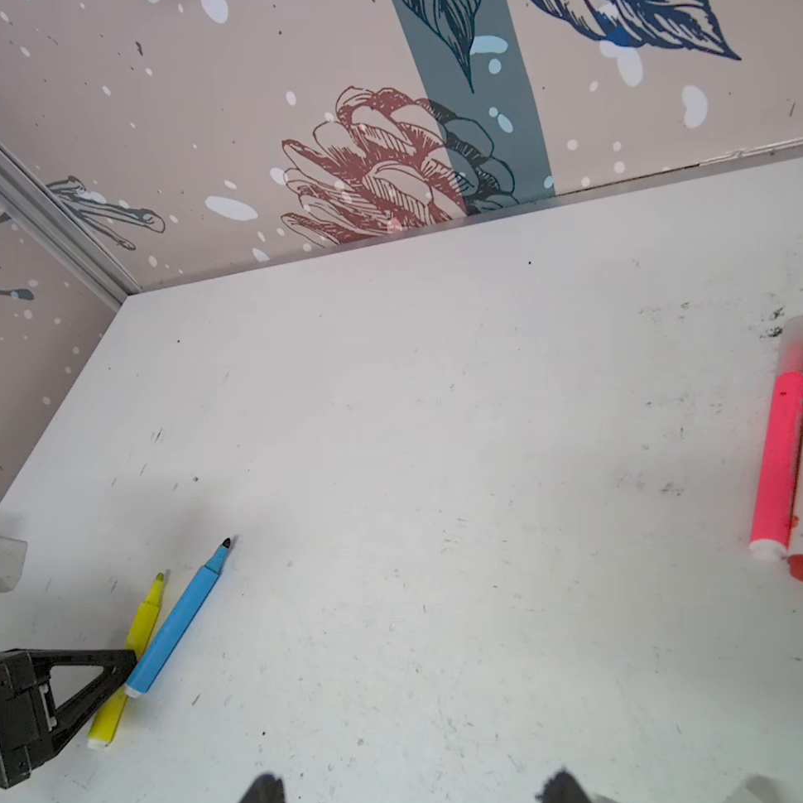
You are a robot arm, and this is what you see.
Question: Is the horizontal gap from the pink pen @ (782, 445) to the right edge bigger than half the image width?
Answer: no

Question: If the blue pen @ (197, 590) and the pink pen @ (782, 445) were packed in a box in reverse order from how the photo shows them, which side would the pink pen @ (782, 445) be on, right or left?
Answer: left

